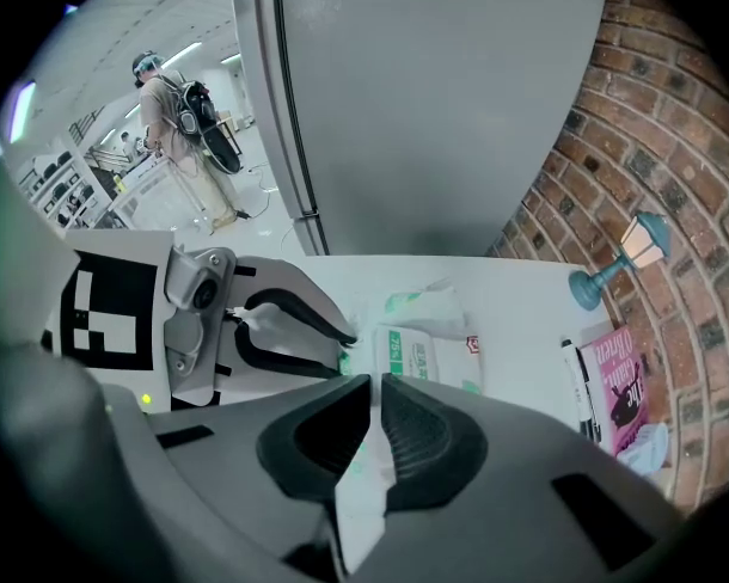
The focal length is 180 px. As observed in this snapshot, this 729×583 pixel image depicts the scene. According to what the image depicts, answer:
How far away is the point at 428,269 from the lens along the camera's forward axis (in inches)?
8.82

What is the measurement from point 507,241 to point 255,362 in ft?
2.207

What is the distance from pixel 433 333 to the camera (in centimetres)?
14.8

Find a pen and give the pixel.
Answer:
(579, 382)

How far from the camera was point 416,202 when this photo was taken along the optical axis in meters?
0.354

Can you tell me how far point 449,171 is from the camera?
28.8cm

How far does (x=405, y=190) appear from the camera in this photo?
0.330 meters

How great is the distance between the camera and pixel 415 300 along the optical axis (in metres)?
0.157

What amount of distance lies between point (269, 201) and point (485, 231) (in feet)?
6.196

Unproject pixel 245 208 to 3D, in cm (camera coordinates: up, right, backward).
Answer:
(82.2, -119.7, -154.1)

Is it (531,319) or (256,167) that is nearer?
(531,319)

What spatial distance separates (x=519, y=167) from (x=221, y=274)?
19.84 inches

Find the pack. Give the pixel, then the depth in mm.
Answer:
[435,355], 139 mm

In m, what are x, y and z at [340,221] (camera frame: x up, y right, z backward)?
(0.161, -0.057, -0.398)

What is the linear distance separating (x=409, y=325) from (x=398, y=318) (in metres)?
0.011

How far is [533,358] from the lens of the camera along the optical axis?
0.510 ft

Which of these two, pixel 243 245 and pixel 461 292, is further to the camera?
pixel 243 245

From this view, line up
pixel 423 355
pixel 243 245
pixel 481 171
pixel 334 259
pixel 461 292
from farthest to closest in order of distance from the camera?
pixel 243 245
pixel 481 171
pixel 334 259
pixel 461 292
pixel 423 355

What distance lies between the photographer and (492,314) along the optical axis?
18.8cm
